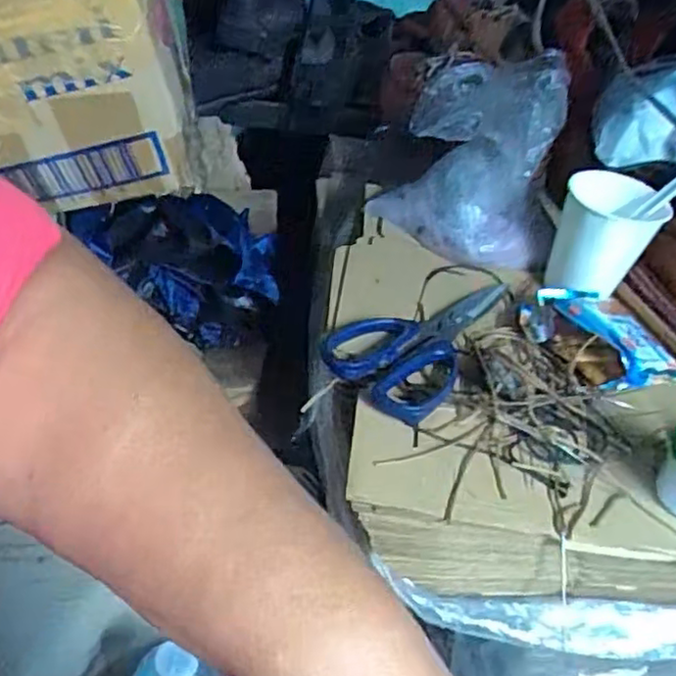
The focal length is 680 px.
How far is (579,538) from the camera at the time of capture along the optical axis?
1.214 feet

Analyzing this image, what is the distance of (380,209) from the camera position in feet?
1.90

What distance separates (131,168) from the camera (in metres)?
0.46

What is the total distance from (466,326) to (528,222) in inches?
4.55

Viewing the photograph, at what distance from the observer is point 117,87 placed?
0.41 metres

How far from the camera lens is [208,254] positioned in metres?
0.54

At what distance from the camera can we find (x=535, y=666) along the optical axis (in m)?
0.39

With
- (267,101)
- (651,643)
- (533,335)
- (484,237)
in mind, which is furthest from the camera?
(267,101)

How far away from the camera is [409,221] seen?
55.7cm

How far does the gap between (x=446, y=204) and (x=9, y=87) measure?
31.7 cm

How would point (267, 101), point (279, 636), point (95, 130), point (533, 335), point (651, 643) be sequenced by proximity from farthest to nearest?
point (267, 101)
point (533, 335)
point (95, 130)
point (651, 643)
point (279, 636)

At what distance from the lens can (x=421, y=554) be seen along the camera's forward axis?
1.244 ft

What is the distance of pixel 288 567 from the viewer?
18.5 centimetres

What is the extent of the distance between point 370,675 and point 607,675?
287 millimetres

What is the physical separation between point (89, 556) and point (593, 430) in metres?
0.32

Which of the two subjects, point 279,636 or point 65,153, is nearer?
point 279,636

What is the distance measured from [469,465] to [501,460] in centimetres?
2.0

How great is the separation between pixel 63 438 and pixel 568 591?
30.3 centimetres

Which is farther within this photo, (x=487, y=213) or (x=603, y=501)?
(x=487, y=213)

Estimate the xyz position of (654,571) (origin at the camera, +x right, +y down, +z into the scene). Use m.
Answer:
(0.176, 0.130, 0.376)

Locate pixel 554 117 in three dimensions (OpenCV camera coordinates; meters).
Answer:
(0.150, -0.154, 0.471)

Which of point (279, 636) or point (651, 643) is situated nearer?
point (279, 636)

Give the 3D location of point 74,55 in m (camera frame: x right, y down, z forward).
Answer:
(-0.148, -0.159, 0.382)
